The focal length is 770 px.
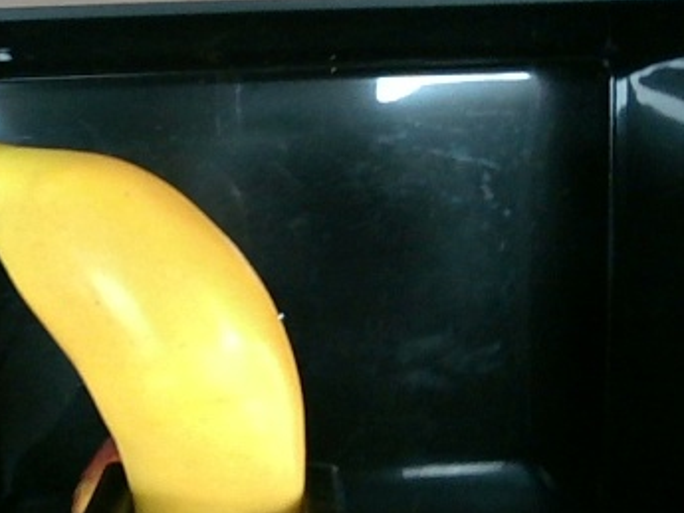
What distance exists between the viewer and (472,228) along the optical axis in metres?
0.342

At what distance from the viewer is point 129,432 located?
13.6 centimetres

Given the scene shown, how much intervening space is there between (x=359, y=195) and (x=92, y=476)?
158mm

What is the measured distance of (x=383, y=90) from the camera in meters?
0.327

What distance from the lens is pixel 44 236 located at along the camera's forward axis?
0.447ft

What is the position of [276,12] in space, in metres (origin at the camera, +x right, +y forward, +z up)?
(-0.020, 0.227, 0.073)

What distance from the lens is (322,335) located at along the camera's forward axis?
33.9 centimetres

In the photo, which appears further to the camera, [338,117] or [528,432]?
[528,432]

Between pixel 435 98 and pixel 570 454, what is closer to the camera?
pixel 435 98

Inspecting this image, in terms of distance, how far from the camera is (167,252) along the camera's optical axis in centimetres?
13.8

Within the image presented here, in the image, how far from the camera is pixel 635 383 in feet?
1.122

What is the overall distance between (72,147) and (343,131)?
114 mm

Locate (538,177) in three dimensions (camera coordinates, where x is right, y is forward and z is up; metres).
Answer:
(0.085, 0.343, 0.035)

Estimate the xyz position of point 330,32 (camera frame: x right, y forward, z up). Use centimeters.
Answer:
(-0.5, 26.8, 7.8)

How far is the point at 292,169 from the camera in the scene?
1.069 ft

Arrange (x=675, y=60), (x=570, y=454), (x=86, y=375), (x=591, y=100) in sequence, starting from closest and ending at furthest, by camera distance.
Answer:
1. (x=86, y=375)
2. (x=675, y=60)
3. (x=591, y=100)
4. (x=570, y=454)

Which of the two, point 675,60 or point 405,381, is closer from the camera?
point 675,60

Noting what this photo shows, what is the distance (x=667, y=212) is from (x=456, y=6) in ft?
0.447

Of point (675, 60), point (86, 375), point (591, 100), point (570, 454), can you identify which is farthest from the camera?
point (570, 454)

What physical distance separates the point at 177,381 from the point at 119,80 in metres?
0.210

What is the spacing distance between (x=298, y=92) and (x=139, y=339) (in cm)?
20.7

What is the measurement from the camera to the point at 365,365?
0.344 m

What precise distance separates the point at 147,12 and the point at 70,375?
175 mm
